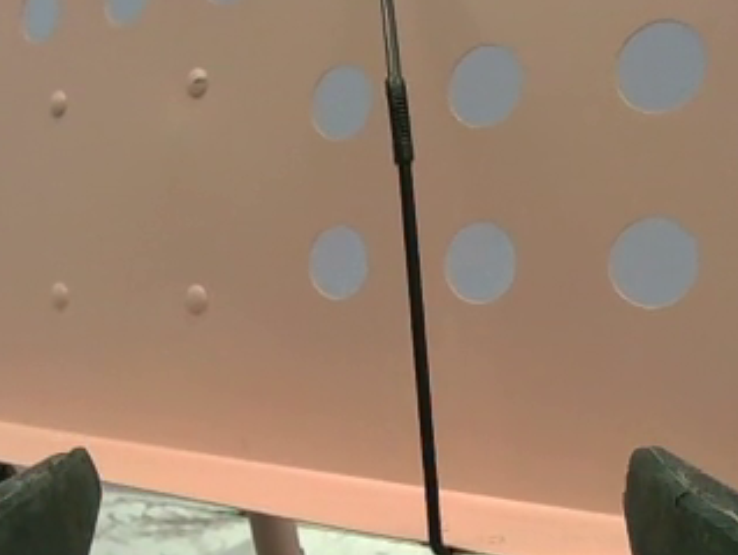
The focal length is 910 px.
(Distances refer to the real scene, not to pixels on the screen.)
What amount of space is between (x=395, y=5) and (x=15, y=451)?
18.9 centimetres

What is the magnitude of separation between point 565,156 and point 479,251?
0.100 feet

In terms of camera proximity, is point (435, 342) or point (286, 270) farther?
point (286, 270)

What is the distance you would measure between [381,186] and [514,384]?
0.205 ft

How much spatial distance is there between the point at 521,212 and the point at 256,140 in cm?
8.6

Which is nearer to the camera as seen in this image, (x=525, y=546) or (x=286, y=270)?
(x=525, y=546)

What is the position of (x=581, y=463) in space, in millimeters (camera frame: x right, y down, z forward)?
(49, 43, 206)

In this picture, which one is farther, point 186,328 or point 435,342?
point 186,328

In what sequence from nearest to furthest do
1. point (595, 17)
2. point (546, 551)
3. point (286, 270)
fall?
point (546, 551) → point (595, 17) → point (286, 270)

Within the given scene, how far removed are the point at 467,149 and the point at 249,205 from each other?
71mm

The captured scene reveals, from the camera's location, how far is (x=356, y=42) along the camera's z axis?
24.5 centimetres

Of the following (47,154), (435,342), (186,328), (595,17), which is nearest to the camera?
(595,17)

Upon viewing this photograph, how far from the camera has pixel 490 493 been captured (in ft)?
0.72

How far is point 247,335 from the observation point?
0.865 feet

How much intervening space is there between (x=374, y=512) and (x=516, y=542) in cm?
4.3

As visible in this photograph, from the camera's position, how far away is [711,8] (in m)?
0.19

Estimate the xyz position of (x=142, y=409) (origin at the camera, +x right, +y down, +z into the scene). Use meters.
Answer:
(-0.072, 0.042, 0.288)

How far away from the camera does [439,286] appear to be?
0.23 metres

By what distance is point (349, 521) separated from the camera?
0.22m

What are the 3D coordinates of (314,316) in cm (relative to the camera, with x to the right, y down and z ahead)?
(-1.5, 1.1, 25.0)

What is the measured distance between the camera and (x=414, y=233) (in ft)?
0.74

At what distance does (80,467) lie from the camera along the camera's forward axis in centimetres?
14.5

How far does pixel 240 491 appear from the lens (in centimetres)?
24.3
